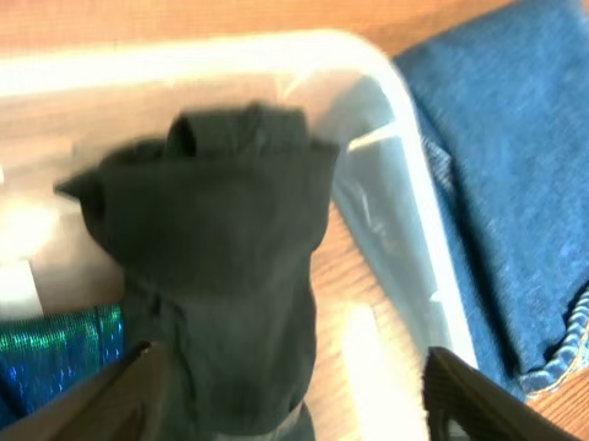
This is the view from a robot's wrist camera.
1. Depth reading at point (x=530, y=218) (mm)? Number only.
283
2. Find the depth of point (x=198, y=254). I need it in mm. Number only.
129
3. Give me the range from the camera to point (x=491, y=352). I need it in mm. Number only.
242
